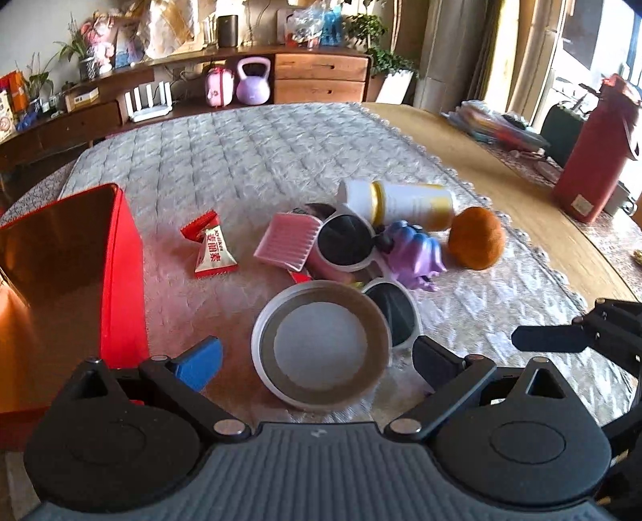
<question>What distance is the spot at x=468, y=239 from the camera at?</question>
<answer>Along the camera's viewing axis, the spot at x=468, y=239 is 22.8 cm out.</answer>
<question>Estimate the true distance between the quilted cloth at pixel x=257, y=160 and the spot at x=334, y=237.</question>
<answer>The actual distance between the quilted cloth at pixel x=257, y=160 and the spot at x=334, y=237 is close to 18.9 cm.</answer>
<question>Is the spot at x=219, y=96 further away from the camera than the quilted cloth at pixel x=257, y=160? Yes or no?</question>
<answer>yes</answer>
